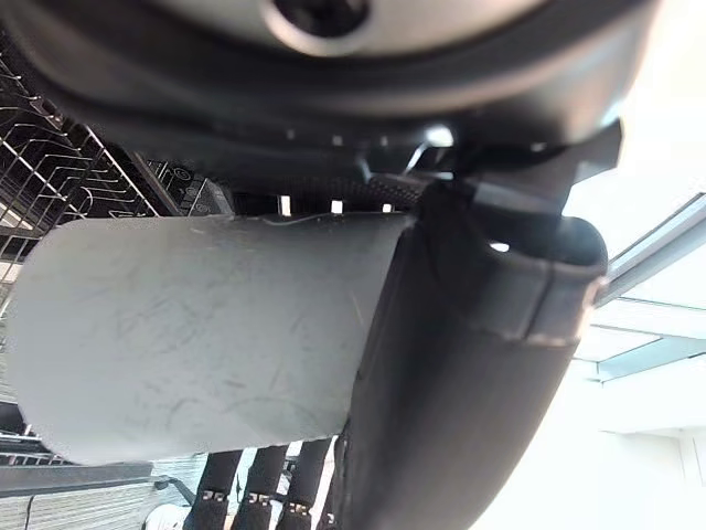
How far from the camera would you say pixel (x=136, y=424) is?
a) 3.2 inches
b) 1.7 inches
a
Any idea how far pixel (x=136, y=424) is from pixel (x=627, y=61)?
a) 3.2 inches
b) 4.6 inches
b
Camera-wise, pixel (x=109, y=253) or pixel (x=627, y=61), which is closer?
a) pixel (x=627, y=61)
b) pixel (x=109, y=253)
a
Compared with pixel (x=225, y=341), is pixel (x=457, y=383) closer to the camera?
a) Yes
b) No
a
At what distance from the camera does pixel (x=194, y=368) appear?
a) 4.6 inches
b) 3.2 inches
b
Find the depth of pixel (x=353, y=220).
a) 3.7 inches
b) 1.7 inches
a
